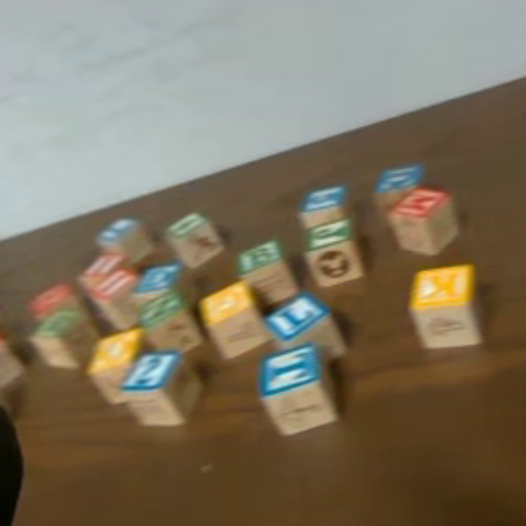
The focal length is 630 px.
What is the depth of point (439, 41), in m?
0.575
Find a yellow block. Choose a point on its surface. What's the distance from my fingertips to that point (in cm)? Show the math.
Where the fingertips would meet: pixel (325, 461), depth: about 9.5 cm
Yellow block: pixel (443, 283), depth: about 33.1 cm
Ahead = object depth - fingertip depth = 33.1 - 9.5 = 23.6 cm
Right of the fingertips: about 6.1 cm
Down from the fingertips: about -0.6 cm
Distance = sqrt(ahead^2 + right^2 + down^2) = sqrt(23.6^2 + 6.1^2 + (-0.6)^2) = 24.4 cm
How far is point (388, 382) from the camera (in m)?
0.331
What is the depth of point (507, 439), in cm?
27.7
